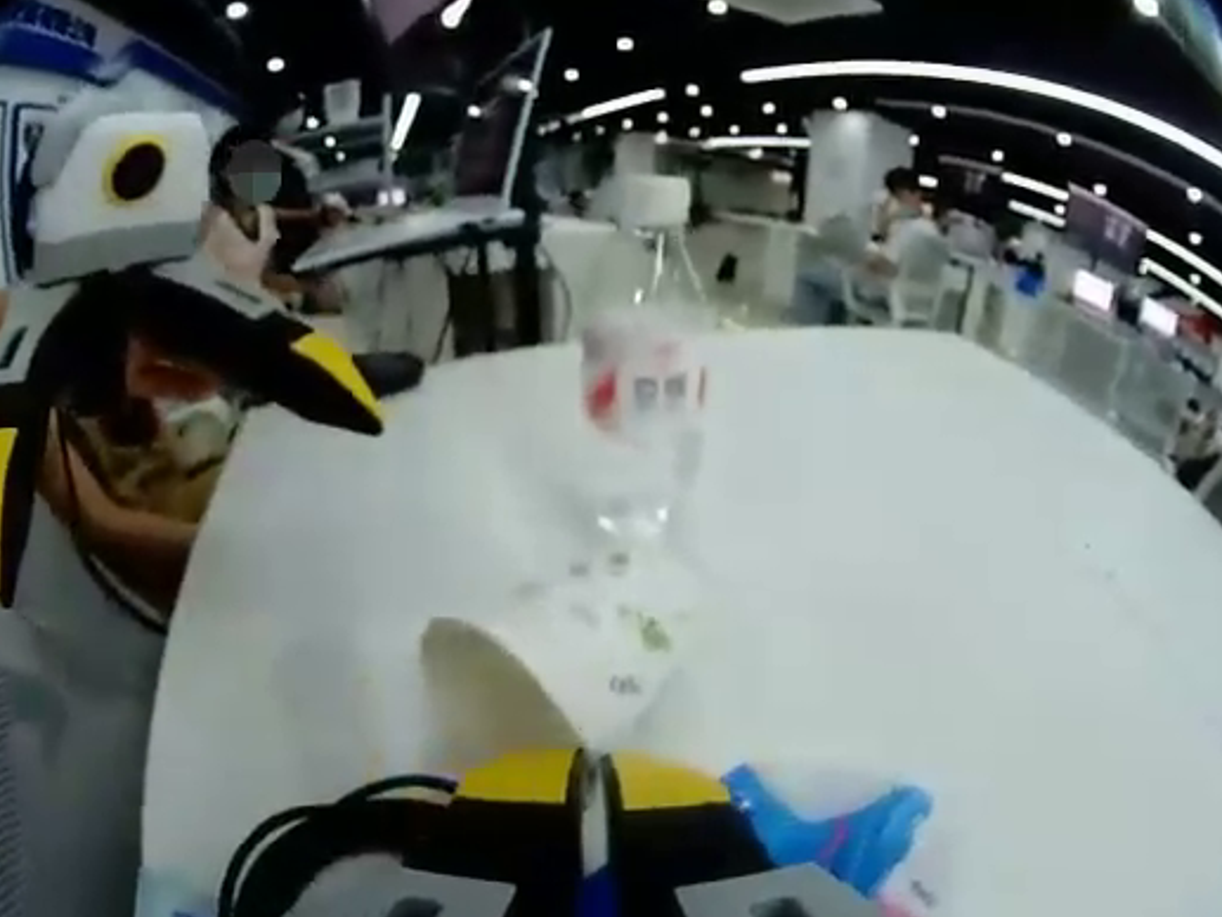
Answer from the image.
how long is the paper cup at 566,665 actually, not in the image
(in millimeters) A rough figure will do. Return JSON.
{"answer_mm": 86}
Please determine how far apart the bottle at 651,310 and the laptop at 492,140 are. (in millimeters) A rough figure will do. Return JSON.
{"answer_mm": 524}
